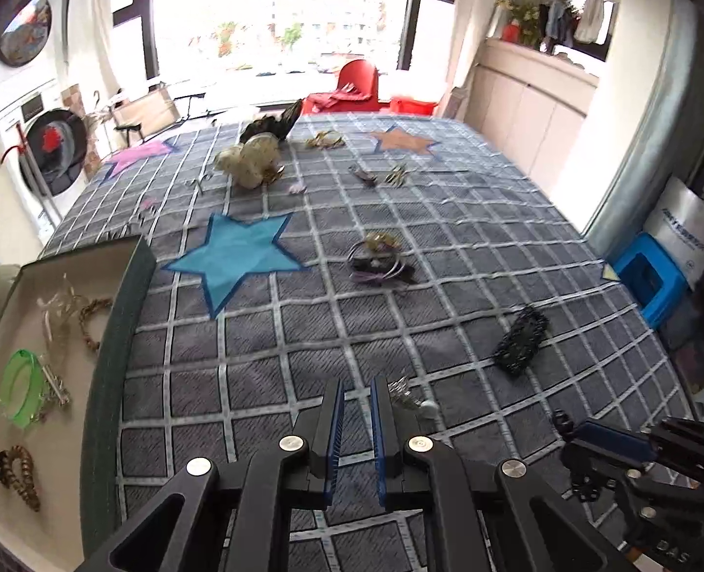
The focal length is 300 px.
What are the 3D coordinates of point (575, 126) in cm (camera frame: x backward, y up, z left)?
(-100.6, 80.1, -106.6)

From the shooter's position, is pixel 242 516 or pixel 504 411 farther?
pixel 504 411

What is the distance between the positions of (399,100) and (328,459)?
2010 millimetres

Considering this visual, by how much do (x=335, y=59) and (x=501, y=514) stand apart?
7.531 ft

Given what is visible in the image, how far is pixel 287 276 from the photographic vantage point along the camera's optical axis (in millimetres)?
237

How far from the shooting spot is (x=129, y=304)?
0.185 meters

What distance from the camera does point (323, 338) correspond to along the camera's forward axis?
0.661ft

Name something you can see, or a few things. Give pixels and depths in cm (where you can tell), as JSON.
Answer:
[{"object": "blue stool", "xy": [653, 279]}, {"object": "green bangle", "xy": [21, 387]}, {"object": "open green jewelry box", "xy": [38, 365]}, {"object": "cream scrunchie", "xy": [253, 162], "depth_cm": 30.8}, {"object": "small silver pearl earring", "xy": [411, 398], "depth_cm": 17.7}, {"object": "black bow", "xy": [271, 123], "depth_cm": 37.8}]

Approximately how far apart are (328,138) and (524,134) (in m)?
1.554

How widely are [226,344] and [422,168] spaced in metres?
0.332

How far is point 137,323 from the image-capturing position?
0.196 metres

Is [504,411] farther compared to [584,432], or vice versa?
[504,411]

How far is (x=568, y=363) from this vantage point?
19.9 cm

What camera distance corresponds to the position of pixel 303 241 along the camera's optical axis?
0.870 feet

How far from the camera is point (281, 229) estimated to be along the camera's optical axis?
275mm

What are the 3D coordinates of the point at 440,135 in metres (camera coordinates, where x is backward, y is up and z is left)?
(-0.495, 0.283, -0.163)

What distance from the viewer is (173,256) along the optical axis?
247 millimetres

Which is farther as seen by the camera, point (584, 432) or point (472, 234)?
point (472, 234)
